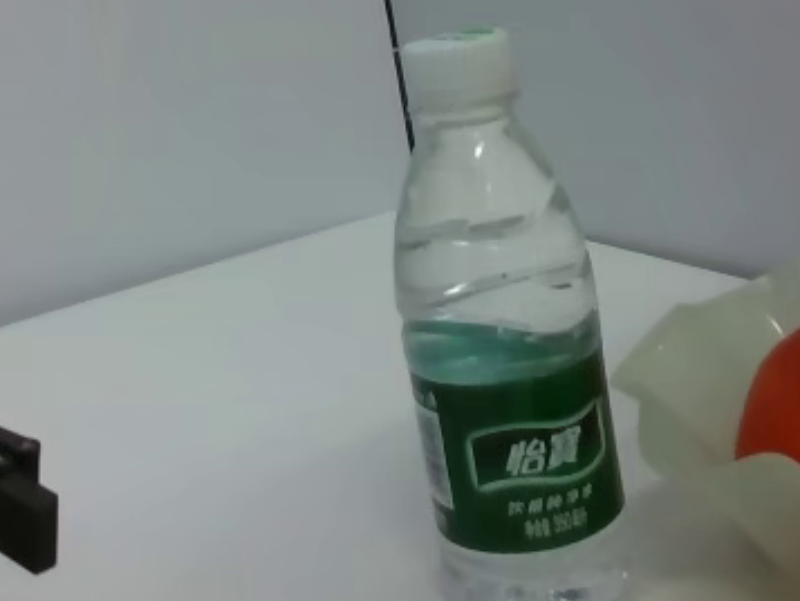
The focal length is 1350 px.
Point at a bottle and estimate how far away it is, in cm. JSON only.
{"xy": [512, 418], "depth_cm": 38.6}
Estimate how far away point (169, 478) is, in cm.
56.2
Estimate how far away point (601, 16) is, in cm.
73.5
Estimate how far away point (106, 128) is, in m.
0.858
